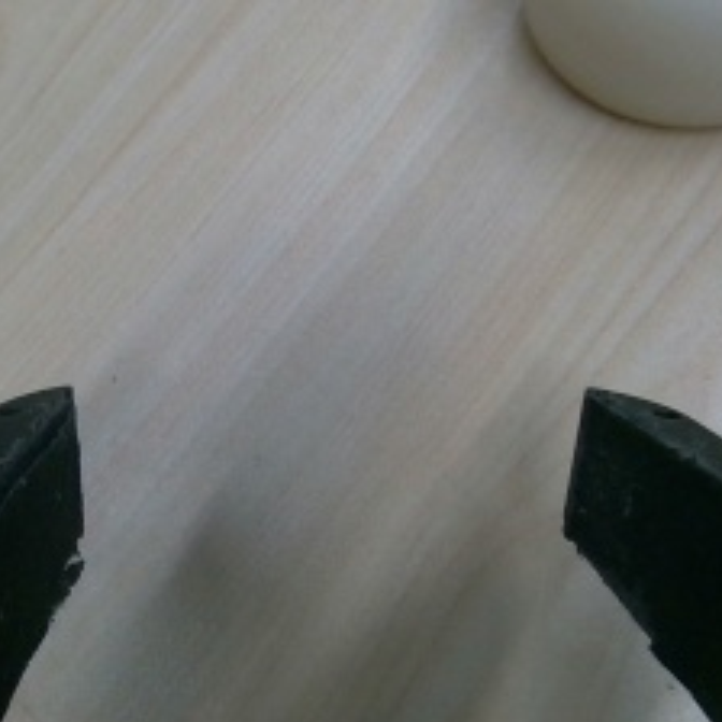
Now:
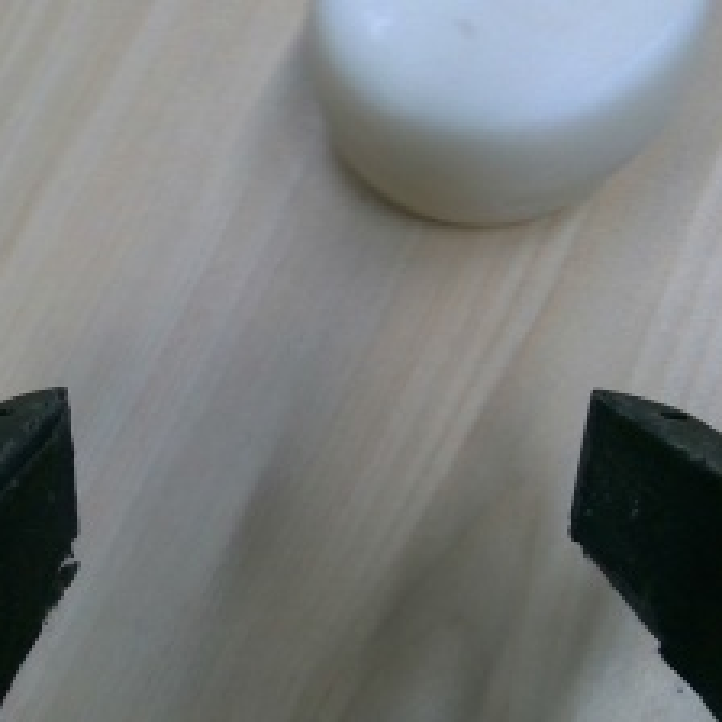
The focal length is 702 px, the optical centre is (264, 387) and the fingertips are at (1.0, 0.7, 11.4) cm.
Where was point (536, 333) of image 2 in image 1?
[697, 264]
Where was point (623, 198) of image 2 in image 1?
out of view
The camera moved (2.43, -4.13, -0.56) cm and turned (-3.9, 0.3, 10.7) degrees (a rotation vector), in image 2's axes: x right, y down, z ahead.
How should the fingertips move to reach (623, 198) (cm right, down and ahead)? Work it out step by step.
Match in image 1: out of view, so can't triangulate
Estimated depth ≈ 13.5 cm
Right of the camera = (x − centre x) × depth ÷ focal length = (623 − 264) × 13.5 ÷ 702 = 6.9 cm
Down from the camera = (y − centre y) × depth ÷ focal length = (198 − 387) × 13.5 ÷ 702 = -3.6 cm
From the fingertips = (right, down, depth) − fingertips = (6.9, -3.6, 13.5) − (1.0, 0.7, 11.4) = (5.9, -4.3, 2.1) cm
Between the fingers? no
